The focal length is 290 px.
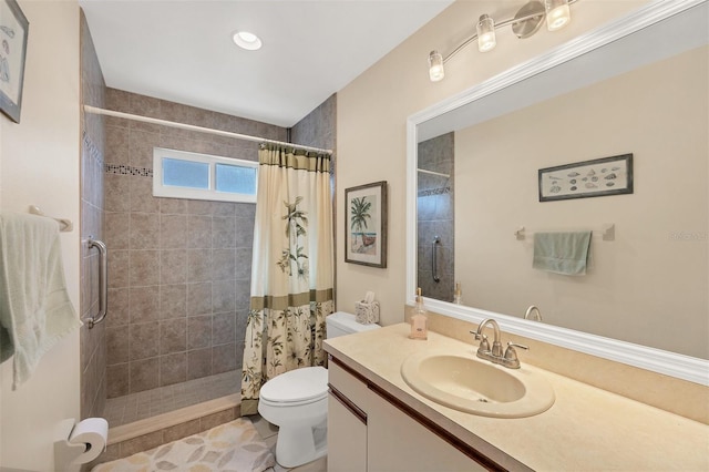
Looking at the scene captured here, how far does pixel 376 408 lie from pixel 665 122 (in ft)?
4.26

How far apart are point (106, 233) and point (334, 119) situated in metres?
2.03

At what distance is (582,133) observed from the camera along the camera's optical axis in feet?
3.36

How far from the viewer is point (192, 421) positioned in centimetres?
196

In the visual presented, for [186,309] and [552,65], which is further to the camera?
[186,309]

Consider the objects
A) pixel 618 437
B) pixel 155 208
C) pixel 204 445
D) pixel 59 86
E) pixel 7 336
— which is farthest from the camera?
pixel 155 208

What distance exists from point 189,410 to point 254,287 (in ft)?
3.22

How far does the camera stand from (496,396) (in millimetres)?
1064

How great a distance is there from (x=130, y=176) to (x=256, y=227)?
121cm

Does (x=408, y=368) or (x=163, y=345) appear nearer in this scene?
(x=408, y=368)

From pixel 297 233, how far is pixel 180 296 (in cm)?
128

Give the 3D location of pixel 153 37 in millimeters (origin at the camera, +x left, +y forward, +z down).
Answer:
(1196, 1707, -1183)

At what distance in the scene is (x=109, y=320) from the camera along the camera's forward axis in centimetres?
229

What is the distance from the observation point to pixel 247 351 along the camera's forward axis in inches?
81.9

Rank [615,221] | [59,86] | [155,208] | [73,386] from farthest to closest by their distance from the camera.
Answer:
1. [155,208]
2. [73,386]
3. [59,86]
4. [615,221]

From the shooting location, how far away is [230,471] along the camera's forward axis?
166 centimetres

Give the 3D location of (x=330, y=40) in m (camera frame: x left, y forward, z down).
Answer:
(0.14, 1.73, -1.18)

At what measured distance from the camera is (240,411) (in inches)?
83.2

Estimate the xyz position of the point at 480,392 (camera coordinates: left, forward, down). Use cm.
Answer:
(-49, 112, 61)

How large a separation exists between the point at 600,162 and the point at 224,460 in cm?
241

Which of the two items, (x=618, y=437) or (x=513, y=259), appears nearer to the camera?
(x=618, y=437)

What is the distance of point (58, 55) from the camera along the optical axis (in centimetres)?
115

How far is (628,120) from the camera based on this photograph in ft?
3.00
